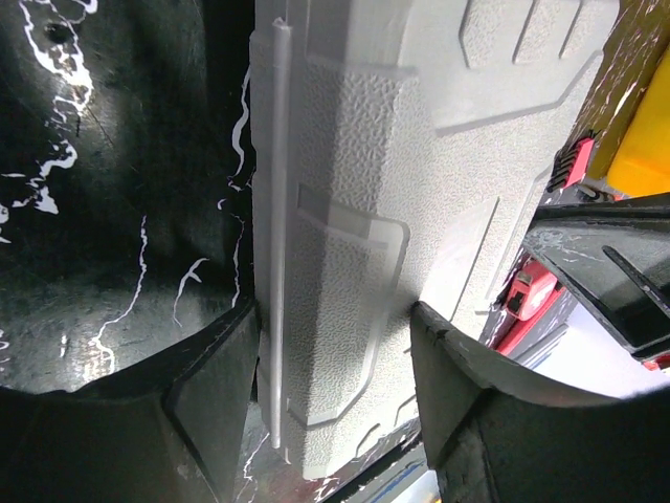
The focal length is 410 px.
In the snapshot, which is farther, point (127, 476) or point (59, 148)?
point (59, 148)

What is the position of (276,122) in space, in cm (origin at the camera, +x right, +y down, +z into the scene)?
(-1.4, -3.1, 9.6)

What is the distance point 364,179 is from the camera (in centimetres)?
9.4

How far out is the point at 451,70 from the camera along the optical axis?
0.091 meters

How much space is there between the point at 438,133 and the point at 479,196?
0.135 feet

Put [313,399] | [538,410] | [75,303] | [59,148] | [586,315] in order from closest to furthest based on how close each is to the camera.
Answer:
1. [538,410]
2. [59,148]
3. [75,303]
4. [313,399]
5. [586,315]

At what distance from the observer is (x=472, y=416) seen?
0.067 m

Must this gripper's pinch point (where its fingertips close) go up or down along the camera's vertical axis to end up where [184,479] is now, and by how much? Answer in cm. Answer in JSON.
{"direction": "down", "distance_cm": 2.0}

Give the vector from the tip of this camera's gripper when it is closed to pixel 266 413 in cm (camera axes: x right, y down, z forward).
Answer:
(-2.6, 4.3, 1.2)

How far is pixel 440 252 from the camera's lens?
0.135 m

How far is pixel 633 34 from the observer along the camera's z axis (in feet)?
0.878

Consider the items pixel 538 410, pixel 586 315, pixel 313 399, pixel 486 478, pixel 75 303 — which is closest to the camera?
pixel 538 410

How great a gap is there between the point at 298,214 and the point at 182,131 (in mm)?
38

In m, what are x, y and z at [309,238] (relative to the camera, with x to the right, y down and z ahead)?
(-0.007, -0.004, 0.108)

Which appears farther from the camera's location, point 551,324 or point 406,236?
point 551,324

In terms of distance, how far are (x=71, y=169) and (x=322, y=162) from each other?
59 mm

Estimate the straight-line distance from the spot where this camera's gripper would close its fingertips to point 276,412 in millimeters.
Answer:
46

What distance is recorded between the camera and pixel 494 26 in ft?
0.300

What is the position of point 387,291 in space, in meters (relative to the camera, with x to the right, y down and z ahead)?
(0.016, 0.011, 0.125)

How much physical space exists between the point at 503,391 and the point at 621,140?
16.13 inches

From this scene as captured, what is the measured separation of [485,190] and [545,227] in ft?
0.207

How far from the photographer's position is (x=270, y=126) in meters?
0.098

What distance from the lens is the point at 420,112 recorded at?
0.091m

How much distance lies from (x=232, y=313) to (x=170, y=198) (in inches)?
1.49

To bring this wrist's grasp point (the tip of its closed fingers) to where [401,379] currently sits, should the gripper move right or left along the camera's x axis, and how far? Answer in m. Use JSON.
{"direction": "right", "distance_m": 0.029}

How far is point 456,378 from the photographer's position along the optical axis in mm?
78

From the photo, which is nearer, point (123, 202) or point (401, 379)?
point (123, 202)
